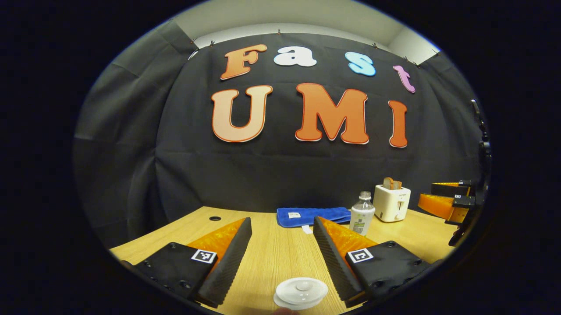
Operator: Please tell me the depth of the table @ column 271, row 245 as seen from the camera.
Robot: 37.5cm
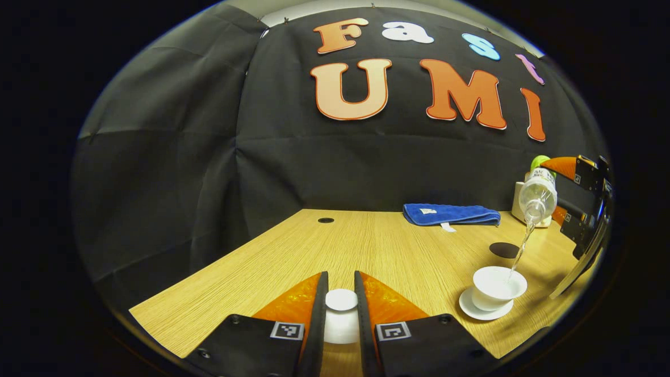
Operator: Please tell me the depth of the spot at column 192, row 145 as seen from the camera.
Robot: 44.0cm
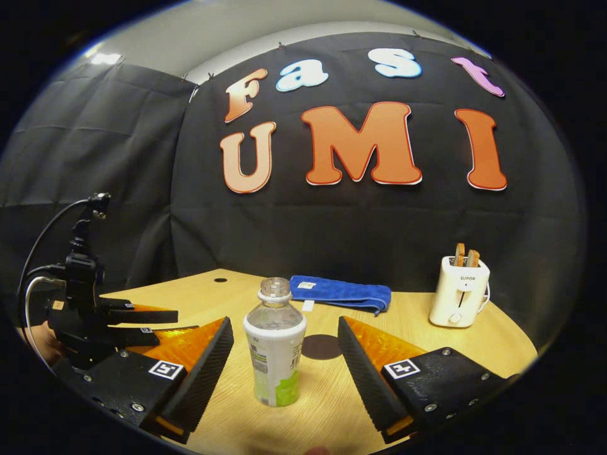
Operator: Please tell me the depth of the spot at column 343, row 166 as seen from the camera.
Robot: 58.5cm
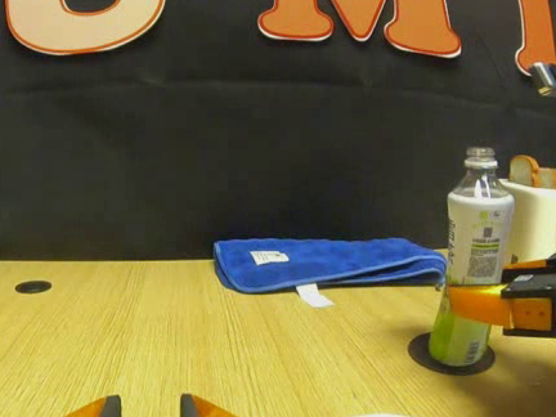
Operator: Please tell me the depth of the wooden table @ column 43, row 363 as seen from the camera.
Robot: 32.5cm
